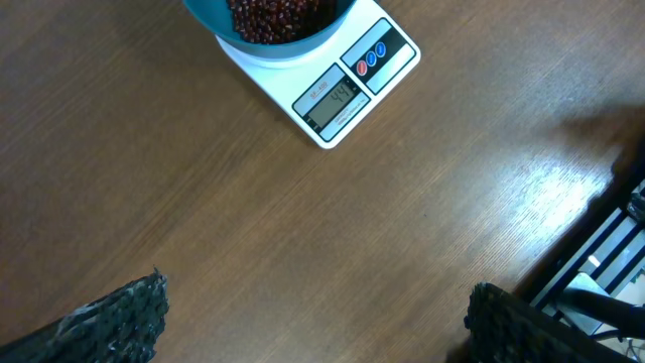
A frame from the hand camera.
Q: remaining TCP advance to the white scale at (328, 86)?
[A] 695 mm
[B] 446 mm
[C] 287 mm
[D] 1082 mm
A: [C] 287 mm
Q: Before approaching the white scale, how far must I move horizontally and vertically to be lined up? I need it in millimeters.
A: Right: 5 mm and up: 10 mm.
